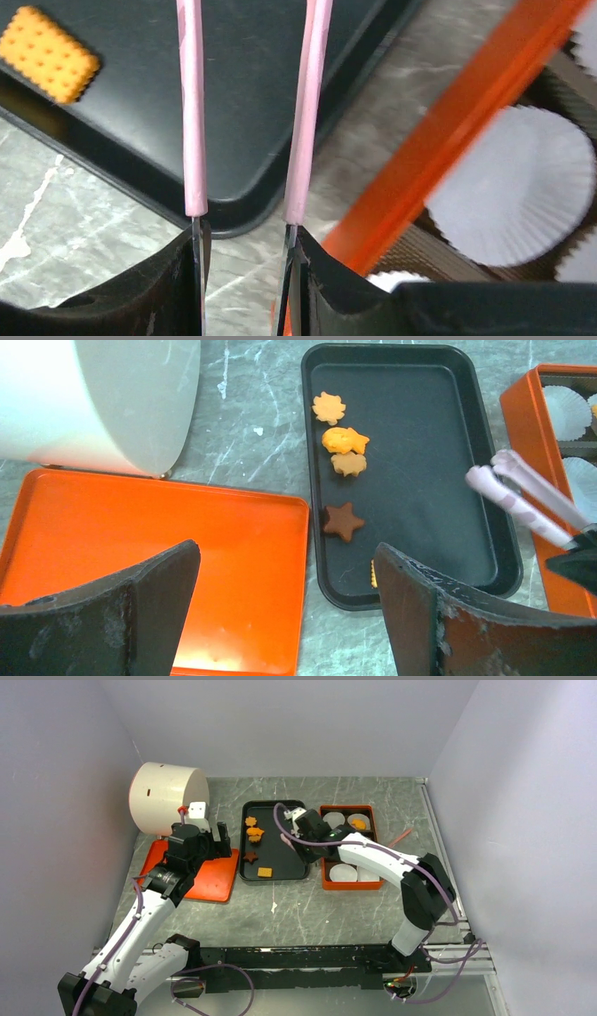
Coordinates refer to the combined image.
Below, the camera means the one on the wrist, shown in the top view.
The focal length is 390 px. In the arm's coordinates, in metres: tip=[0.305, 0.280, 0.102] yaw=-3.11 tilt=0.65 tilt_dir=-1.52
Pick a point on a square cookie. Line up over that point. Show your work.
Square cookie: pixel (48, 53)
Where the gripper would land: (257, 181)
Error right in the picture ≈ -0.114 m
Error up in the picture ≈ 0.074 m
Picture right, in the arm's axes = (cos(yaw), sin(yaw)) = (cos(-3.11), sin(-3.11)) = (-1.000, -0.032)
Picture up, in the arm's axes = (-sin(yaw), cos(yaw)) = (0.032, -1.000)
Move = error right × picture right + error up × picture up = -0.114 × (-1.000, -0.032) + 0.074 × (0.032, -1.000) = (0.116, -0.070) m
New position = tip + move = (0.305, 0.280) + (0.116, -0.070) = (0.421, 0.210) m
Distance to move = √(0.116² + (-0.070)²) = 0.135 m
Lined up before the move (within 0.02 m)? 0.135 ≥ 0.02, so no
